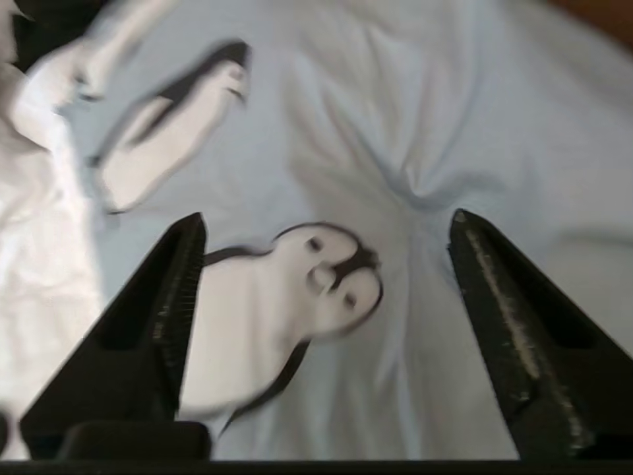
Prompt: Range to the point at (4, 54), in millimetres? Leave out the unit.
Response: 732

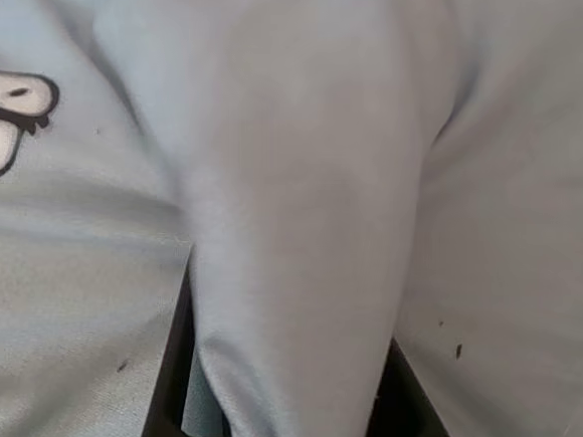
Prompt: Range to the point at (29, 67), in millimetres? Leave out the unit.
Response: 159

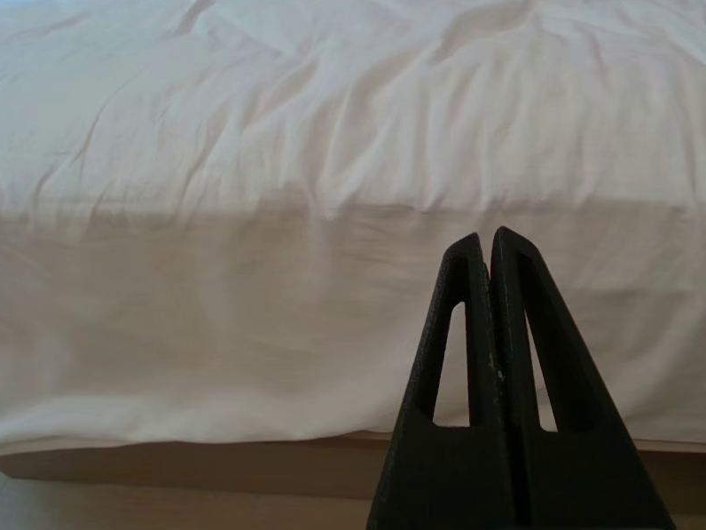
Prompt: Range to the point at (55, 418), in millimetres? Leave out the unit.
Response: 545

